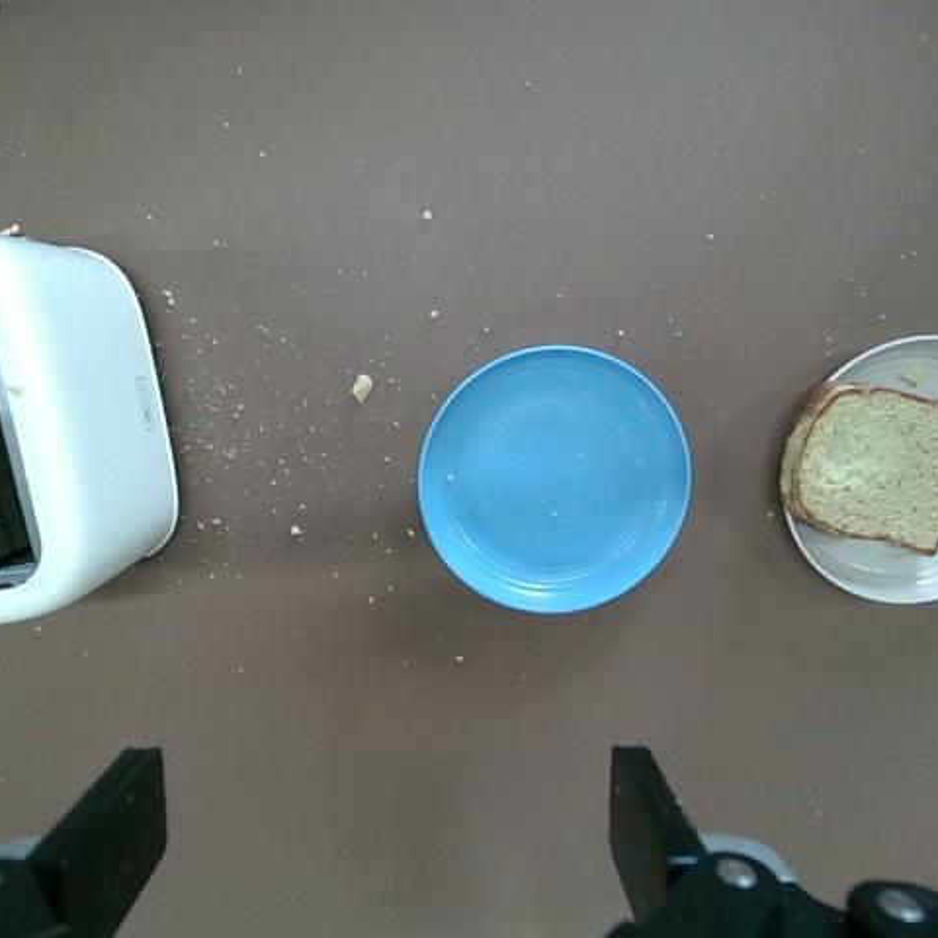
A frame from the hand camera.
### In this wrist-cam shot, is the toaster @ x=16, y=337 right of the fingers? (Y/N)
N.

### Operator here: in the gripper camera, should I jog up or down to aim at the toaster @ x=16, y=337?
Up.

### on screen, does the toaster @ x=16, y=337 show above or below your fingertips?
Above.

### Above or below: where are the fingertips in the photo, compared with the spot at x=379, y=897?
Above.

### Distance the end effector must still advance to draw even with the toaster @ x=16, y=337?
9.8 in.

